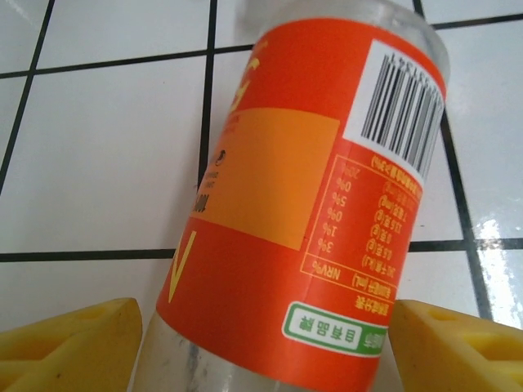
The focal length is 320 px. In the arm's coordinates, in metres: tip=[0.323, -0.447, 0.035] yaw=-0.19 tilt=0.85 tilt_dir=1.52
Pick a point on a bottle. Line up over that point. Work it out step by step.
Bottle: pixel (276, 298)
Where the gripper would land: (264, 315)
Gap right in the picture ≈ 0.007 m
Gap up in the picture ≈ 0.002 m
Picture right, in the arm's axes = (cos(yaw), sin(yaw)) = (cos(-0.19), sin(-0.19)) = (0.982, -0.189)
Picture up, in the arm's axes = (-sin(yaw), cos(yaw)) = (0.189, 0.982)
Move = gap right * picture right + gap up * picture up = 0.007 * (0.982, -0.189) + 0.002 * (0.189, 0.982) = (0.007, 0.001) m
New position = tip + move = (0.323, -0.447) + (0.007, 0.001) = (0.330, -0.446) m
Length of the move = sqrt(0.007^2 + 0.001^2) = 0.007 m
Lined up before moving (within 0.02 m)? 0.007 < 0.02, so yes
